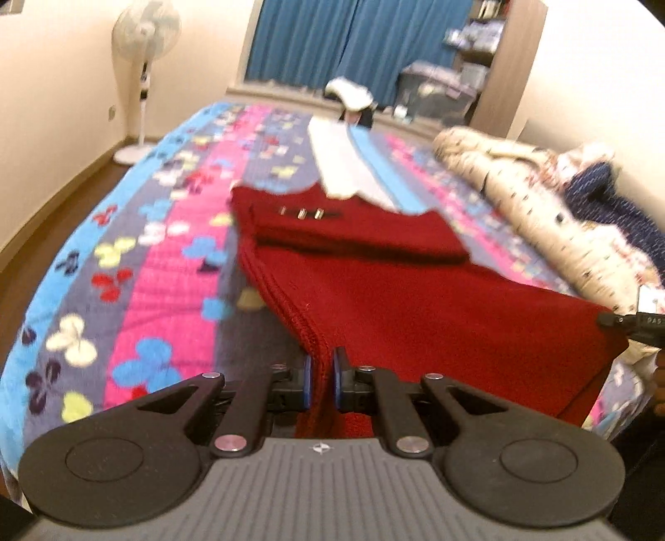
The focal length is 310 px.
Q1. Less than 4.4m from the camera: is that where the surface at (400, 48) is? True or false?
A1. true

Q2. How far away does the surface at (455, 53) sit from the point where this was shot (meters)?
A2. 2.229m

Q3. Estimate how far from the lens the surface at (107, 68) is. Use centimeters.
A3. 118.7cm

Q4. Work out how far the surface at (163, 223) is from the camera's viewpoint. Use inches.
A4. 17.9in

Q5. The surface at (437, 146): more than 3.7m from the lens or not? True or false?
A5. false

